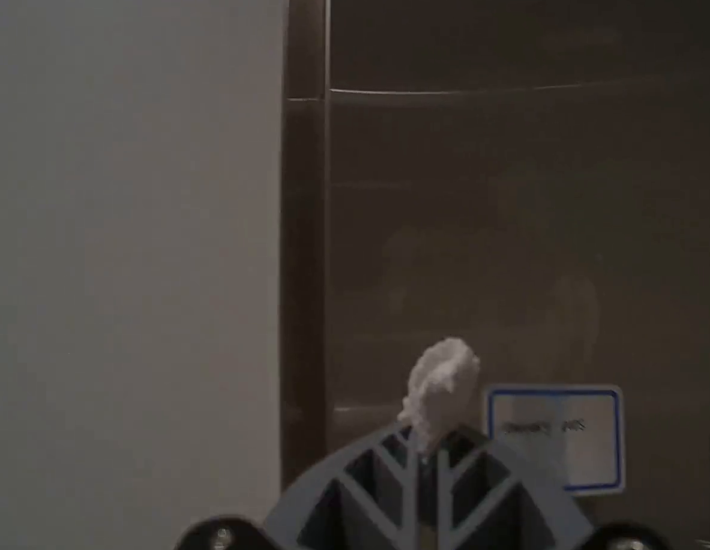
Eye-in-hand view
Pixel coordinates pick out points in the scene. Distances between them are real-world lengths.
Point 391,337 lies at a distance from point 381,284 of about 3 centimetres.
Measured from the camera, the farther of point 637,467 and point 150,175 is point 150,175.
Point 670,326 and point 637,467 are 9 centimetres apart.
